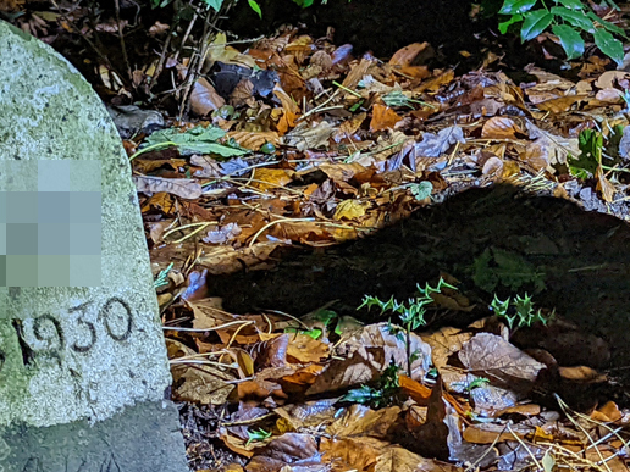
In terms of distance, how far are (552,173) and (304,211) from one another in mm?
817

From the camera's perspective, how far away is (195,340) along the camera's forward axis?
312cm

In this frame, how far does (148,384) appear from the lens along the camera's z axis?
213 centimetres

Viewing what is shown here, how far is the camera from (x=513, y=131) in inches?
170

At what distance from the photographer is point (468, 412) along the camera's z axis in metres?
2.74

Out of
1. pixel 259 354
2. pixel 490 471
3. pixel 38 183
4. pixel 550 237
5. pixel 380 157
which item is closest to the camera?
pixel 38 183

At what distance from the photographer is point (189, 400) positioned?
9.36ft

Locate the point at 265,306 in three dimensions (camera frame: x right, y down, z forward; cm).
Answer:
(-13, 19, 330)

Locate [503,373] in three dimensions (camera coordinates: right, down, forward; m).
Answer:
(0.45, 0.33, 2.86)

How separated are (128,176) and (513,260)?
163 centimetres

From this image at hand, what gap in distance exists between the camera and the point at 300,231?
3.70 meters

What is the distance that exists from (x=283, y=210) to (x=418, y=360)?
3.63ft

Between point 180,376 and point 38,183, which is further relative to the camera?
point 180,376

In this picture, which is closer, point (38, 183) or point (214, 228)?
point (38, 183)

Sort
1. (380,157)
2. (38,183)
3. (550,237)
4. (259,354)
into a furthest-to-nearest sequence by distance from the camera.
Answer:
(380,157), (550,237), (259,354), (38,183)

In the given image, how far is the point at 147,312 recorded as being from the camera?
2.11m

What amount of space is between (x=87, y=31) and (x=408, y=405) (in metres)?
3.07

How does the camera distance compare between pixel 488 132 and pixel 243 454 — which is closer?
pixel 243 454

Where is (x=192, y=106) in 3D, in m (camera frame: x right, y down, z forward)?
(-0.48, -0.50, 4.87)

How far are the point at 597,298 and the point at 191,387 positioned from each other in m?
1.09

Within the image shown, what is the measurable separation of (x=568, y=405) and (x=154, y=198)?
1.75 meters

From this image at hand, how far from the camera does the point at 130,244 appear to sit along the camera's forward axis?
6.80ft

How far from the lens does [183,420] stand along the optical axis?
9.15 ft
